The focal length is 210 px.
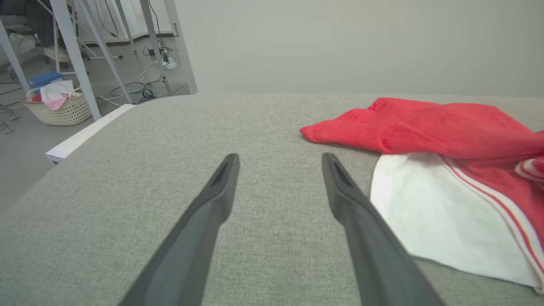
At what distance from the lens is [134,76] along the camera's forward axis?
1668 millimetres

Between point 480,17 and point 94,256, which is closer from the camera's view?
point 94,256

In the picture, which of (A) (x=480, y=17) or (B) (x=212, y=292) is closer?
(B) (x=212, y=292)

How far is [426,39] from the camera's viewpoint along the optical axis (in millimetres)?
536

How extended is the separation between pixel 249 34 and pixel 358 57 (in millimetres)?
316

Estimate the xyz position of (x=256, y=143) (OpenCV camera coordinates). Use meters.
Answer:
(-0.019, -0.004, 0.272)

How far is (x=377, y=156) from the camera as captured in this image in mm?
241

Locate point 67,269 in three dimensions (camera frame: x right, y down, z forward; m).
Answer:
(-0.173, 0.104, 0.165)

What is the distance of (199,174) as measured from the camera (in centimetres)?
23.8

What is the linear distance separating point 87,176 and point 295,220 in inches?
10.29

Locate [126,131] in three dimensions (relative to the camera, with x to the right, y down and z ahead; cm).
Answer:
(-23.5, -2.6, 33.3)

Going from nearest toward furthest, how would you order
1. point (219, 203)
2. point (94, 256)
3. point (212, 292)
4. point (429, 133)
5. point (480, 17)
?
point (219, 203) → point (212, 292) → point (94, 256) → point (429, 133) → point (480, 17)

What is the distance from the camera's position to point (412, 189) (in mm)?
199

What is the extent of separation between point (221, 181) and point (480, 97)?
20.96 inches

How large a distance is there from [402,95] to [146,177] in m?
0.446

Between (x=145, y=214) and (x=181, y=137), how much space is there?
0.409 ft

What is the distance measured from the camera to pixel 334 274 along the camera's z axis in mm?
155

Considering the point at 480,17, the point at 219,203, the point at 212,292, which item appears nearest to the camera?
the point at 219,203

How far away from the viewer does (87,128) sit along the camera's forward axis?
0.706 m

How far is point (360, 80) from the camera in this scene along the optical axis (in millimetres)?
626

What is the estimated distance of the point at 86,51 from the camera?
214.2 cm

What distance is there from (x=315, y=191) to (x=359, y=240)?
14.6 cm

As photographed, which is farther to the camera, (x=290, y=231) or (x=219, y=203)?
(x=290, y=231)
